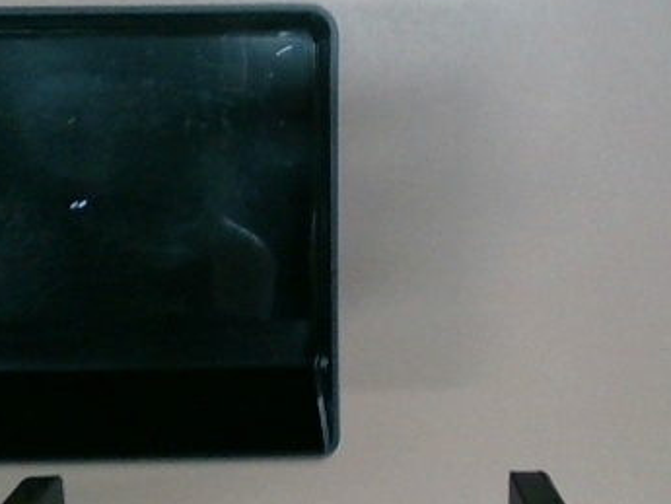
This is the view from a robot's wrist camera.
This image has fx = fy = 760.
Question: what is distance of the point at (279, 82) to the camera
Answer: 44.8 cm

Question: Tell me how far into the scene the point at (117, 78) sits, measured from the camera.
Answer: 44.5 cm

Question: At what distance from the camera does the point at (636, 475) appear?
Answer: 54.4 cm

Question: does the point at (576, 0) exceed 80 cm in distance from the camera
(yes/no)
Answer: No

